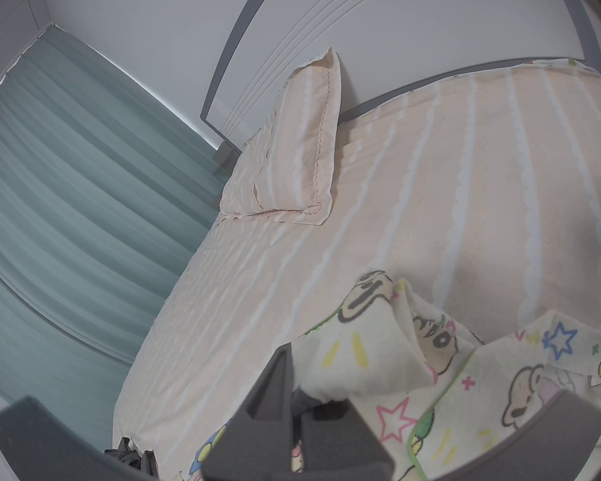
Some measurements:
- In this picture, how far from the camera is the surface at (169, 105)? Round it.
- 0.99 m
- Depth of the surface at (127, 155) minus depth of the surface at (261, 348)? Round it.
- 0.68 m
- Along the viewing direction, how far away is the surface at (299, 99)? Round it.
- 0.40 m
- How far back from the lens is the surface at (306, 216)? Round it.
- 0.38 m
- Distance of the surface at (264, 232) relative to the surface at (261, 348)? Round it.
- 0.27 m
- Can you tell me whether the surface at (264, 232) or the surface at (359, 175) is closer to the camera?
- The surface at (359, 175)
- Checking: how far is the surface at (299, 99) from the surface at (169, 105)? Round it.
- 1.22 m
